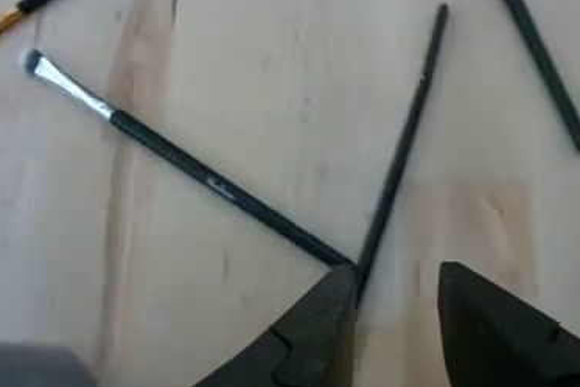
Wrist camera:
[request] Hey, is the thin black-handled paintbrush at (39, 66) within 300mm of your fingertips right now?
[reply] yes
